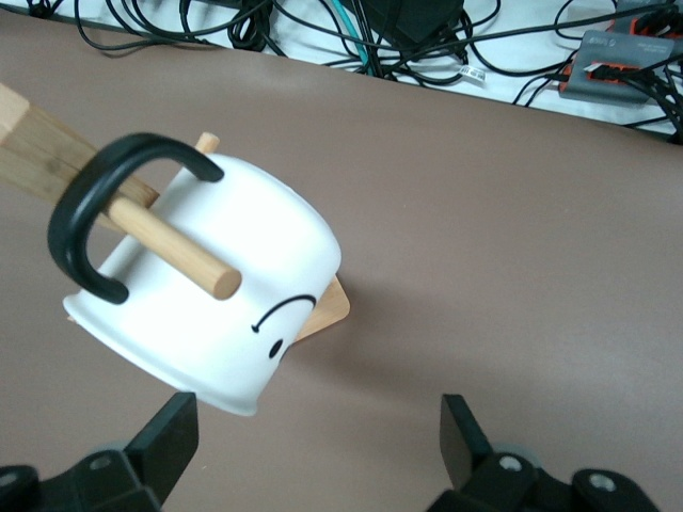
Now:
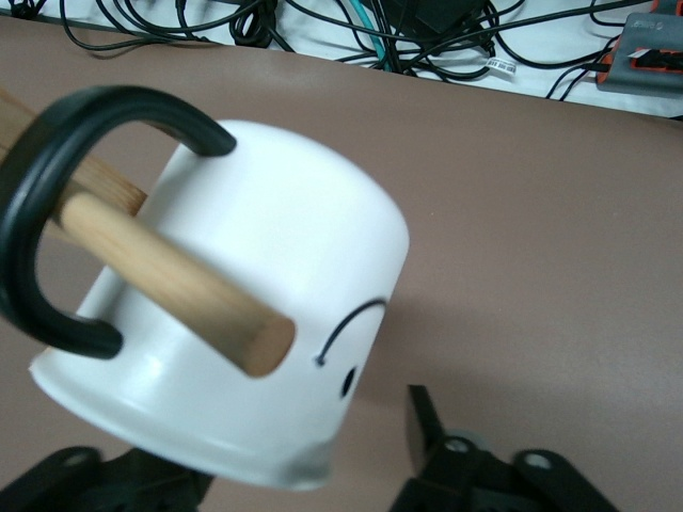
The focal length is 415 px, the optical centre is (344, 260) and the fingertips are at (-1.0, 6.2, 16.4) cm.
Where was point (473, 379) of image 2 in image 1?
[434, 351]
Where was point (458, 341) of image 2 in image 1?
[423, 319]
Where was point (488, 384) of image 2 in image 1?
[447, 356]
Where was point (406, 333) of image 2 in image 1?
[377, 310]
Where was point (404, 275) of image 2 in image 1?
[378, 259]
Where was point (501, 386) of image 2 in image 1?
[458, 359]
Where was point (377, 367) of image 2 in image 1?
[351, 339]
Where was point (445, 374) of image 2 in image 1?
[411, 347]
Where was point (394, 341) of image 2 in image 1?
[367, 317]
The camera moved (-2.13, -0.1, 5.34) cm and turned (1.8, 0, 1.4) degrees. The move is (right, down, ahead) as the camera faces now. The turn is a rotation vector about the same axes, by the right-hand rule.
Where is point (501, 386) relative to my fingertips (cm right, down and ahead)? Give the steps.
In image 1: (458, 359)
Lens distortion: small
With the camera's turn undone = (458, 359) rotated by (-1.8, 0, -1.4) degrees = (461, 370)
Shift in x = 461 - 501 = -40 px
Pixels from centre = 461 - 344 = 117 px
Depth = (focal length * move right - pixels from centre * move ahead) / shift = (415 * (-2.13) - 117 * 5.34) / (-40) = (-883.95 - 624.78) / (-40) = -1508.73 / (-40) = 37.7 cm
Right of the camera = (x - centre x) * depth / focal length = (501 - 344) * 37.7 / 415 = 14.3 cm
Down from the camera = (y - centre y) * depth / focal length = (386 - 260) * 37.7 / 415 = 11.4 cm
From the fingertips = (right, down, depth) - fingertips = (14.3, 11.4, 37.7) - (-1.0, 6.2, 16.4) = (15.3, 5.2, 21.3) cm
Between the fingers? no
